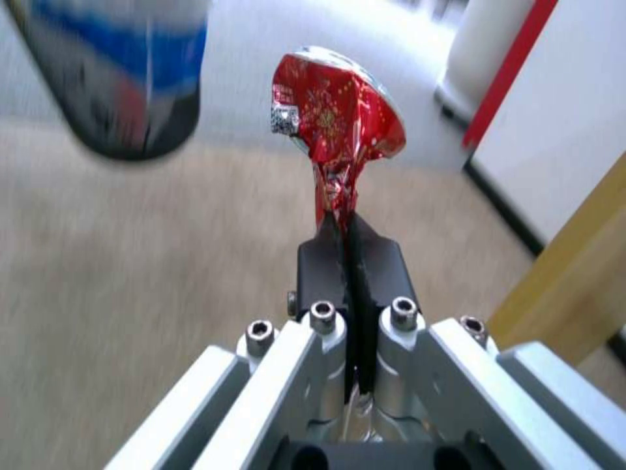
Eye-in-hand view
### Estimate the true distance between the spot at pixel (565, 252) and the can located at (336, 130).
35.9 centimeters.

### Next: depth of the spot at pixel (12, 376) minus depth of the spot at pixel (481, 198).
-40.5 centimeters.

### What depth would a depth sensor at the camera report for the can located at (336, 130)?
12.2 centimeters.

